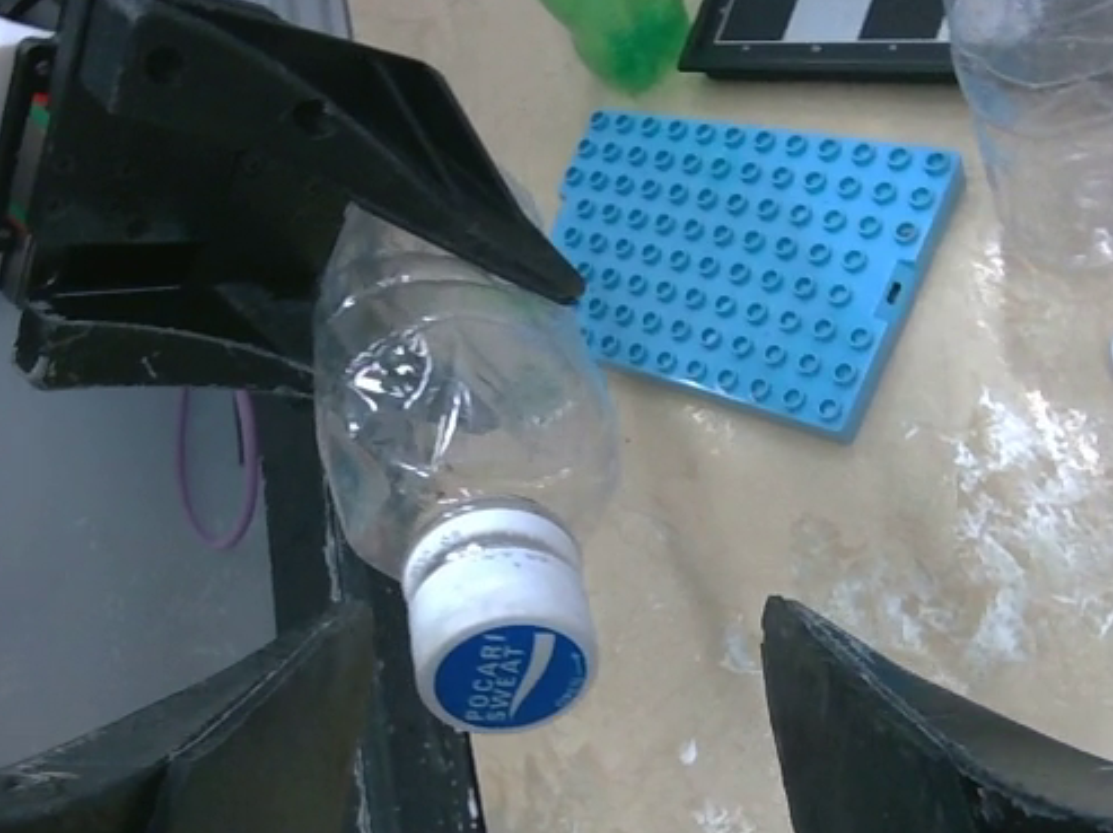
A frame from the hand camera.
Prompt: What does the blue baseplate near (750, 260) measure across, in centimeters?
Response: Roughly 12.5 cm

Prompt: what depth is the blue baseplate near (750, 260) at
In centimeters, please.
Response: Roughly 39.4 cm

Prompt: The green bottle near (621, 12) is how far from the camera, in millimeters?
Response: Roughly 426 mm

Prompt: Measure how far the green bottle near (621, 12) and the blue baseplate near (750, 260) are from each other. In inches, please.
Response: Roughly 5.7 in

